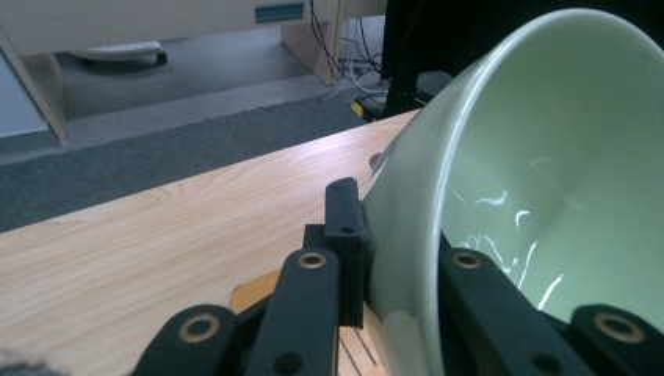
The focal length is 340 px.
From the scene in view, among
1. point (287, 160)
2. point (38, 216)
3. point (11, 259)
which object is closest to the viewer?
point (11, 259)

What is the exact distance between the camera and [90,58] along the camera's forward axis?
5.109ft

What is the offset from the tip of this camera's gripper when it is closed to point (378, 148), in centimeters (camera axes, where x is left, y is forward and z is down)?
(-5.1, 34.6, -6.1)

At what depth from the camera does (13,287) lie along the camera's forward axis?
0.921 feet

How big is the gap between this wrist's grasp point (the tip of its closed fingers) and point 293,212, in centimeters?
25.9

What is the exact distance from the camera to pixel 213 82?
1.650m

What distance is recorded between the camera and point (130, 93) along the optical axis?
1.518 meters

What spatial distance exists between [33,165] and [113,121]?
31.5 centimetres

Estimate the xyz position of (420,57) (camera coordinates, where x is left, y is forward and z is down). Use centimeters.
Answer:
(-37.2, 144.2, -55.6)

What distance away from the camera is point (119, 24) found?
112.2cm

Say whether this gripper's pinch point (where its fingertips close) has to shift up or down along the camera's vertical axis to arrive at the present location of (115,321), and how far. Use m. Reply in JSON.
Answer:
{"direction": "down", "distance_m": 0.100}

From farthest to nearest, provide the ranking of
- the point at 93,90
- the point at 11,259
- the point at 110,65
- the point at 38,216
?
the point at 110,65
the point at 93,90
the point at 38,216
the point at 11,259

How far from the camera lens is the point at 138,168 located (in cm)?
120.5

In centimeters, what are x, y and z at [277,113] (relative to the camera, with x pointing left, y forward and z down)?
(24.7, 152.1, -33.2)

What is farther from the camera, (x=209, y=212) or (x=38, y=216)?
(x=38, y=216)

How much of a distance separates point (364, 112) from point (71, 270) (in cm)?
140.5

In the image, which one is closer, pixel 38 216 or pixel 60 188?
pixel 38 216

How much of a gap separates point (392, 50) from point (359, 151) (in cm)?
112.8

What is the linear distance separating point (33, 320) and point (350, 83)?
1669 millimetres

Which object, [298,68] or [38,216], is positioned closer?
[38,216]

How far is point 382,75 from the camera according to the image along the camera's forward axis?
1517 millimetres

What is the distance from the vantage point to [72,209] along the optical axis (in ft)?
3.468

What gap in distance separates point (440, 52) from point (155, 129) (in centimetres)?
124.6

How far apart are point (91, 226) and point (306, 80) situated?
1.542 m

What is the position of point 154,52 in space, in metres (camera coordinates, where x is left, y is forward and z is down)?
(0.879, 1.655, -0.664)

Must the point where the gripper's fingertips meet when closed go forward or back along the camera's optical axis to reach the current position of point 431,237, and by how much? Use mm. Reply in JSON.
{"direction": "back", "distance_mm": 49}

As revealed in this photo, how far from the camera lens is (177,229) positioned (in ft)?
1.103
